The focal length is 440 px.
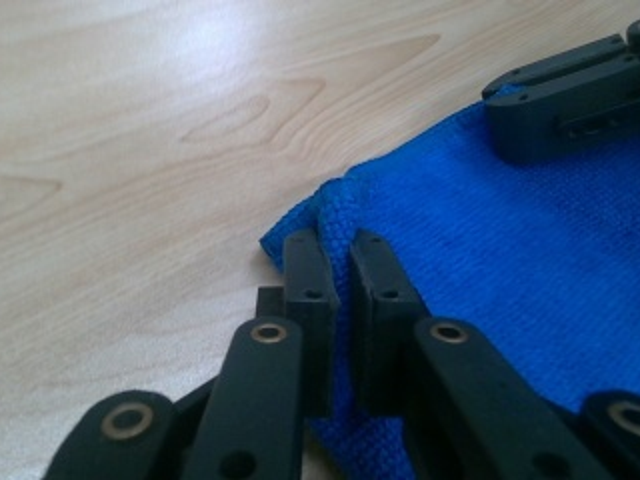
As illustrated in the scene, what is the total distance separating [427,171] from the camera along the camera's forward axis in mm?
137

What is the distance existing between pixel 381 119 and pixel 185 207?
8.1cm

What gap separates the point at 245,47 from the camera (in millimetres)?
165

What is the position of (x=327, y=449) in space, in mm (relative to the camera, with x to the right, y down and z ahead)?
(1, 41, 84)

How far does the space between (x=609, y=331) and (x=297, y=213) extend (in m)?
0.083

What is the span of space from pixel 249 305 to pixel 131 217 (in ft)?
0.136

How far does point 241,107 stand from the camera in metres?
0.148

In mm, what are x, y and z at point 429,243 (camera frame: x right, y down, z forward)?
(29, 1, 120)

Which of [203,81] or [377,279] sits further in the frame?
[203,81]

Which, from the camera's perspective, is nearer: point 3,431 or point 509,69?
point 3,431

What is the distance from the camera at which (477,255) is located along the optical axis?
12.2cm

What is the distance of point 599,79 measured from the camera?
111 mm

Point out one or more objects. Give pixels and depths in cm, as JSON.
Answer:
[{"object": "cloth", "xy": [503, 271], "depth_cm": 12.0}]

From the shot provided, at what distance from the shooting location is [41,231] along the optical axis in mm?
108

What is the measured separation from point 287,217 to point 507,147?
0.075 metres

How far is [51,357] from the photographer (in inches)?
3.69

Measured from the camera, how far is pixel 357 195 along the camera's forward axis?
11.1 centimetres
